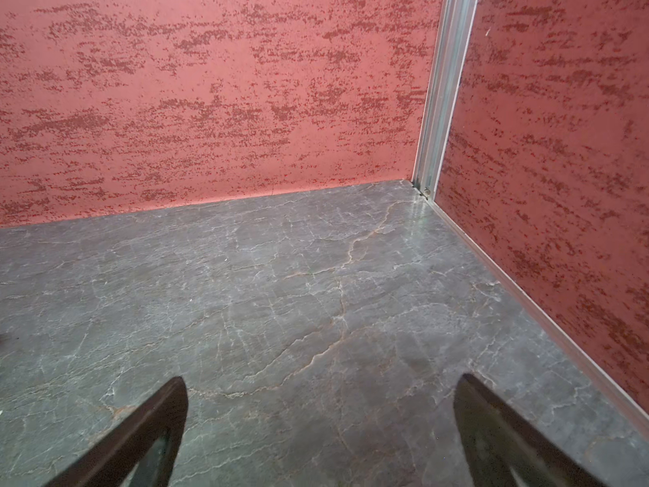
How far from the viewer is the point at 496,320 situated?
0.845 ft

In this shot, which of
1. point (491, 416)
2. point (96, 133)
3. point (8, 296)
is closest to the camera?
point (491, 416)

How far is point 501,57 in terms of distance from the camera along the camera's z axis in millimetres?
334

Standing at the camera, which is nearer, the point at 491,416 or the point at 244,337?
the point at 491,416

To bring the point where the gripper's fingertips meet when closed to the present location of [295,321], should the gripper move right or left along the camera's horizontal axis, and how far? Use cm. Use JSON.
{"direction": "left", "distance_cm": 2.4}

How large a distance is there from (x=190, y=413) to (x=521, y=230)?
0.389 m

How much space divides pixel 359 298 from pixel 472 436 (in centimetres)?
19.4

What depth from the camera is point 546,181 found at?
0.992 ft

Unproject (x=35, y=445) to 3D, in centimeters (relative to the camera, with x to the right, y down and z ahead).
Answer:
(-20.0, 13.1, 18.6)

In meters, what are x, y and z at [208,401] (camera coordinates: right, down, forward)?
(-0.089, 0.112, 0.208)

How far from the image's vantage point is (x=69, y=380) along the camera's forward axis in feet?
0.725

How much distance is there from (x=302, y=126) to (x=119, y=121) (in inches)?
10.15

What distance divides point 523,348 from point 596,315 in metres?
0.102

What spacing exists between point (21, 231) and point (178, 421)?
493mm

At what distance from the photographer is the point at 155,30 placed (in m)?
0.324

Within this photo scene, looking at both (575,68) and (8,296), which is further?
(8,296)

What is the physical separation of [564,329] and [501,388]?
0.514 feet

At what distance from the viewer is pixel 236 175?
17.61 inches

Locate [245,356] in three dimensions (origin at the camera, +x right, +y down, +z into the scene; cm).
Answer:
(-6.8, 9.0, 23.5)

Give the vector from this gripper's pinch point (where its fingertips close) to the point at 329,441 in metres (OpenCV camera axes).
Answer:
(0.007, 0.077, 0.092)

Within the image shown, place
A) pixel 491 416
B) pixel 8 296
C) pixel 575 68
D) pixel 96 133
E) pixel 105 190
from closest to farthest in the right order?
pixel 491 416
pixel 575 68
pixel 8 296
pixel 96 133
pixel 105 190

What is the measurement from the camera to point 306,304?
27.7 centimetres

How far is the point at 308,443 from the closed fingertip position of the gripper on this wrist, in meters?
0.121

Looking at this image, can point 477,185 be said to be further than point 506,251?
Yes

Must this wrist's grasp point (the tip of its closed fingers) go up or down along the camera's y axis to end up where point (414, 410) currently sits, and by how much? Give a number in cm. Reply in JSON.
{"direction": "down", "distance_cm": 6.4}

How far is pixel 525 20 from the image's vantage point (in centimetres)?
29.9

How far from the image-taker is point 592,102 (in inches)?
9.87
